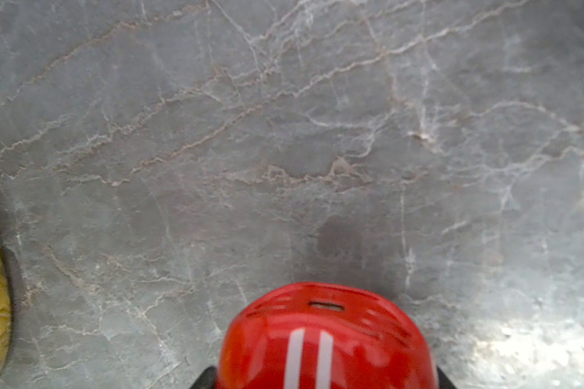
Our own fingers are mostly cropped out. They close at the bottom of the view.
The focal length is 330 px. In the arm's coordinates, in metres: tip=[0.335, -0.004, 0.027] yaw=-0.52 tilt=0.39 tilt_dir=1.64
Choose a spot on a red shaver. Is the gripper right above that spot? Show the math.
Red shaver: at (326, 343)
Spot straight below the gripper: (322, 378)
Offset right in the picture ≈ 0.006 m
Offset up in the picture ≈ 0.024 m
Picture right, in the arm's axes = (cos(yaw), sin(yaw)) = (cos(-0.52), sin(-0.52)) = (0.868, -0.497)
Picture up, in the arm's axes = (-sin(yaw), cos(yaw)) = (0.497, 0.868)
Move = offset right × picture right + offset up × picture up = 0.006 × (0.868, -0.497) + 0.024 × (0.497, 0.868) = (0.017, 0.018) m
Goal = tip + move = (0.335, -0.004) + (0.017, 0.018) = (0.352, 0.014) m
Length of the move = √(0.017² + 0.018²) = 0.025 m
Lined up (within 0.02 m)? 0.025 ≥ 0.02, so no
